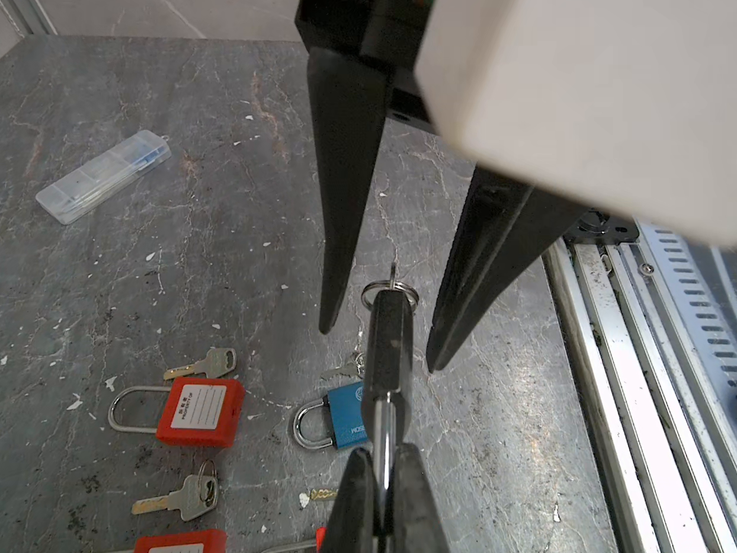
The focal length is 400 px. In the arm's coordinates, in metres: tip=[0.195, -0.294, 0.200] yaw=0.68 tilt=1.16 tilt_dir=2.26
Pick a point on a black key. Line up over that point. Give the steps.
Black key: pixel (387, 344)
Where the gripper would land: (381, 480)
Offset right in the picture ~ 0.002 m
Offset up in the picture ~ 0.025 m
Picture right, in the arm's axes = (cos(yaw), sin(yaw)) = (cos(0.68), sin(0.68)) = (0.778, 0.629)
Picture up, in the arm's axes = (-sin(yaw), cos(yaw)) = (-0.629, 0.778)
Move = offset right * picture right + offset up * picture up = 0.002 * (0.778, 0.629) + 0.025 * (-0.629, 0.778) = (-0.014, 0.021) m
Goal = tip + move = (0.195, -0.294) + (-0.014, 0.021) = (0.181, -0.273) m
Length of the move = sqrt((-0.014)**2 + 0.021**2) = 0.025 m
Already lined up (within 0.02 m)? 0.025 >= 0.02, so no
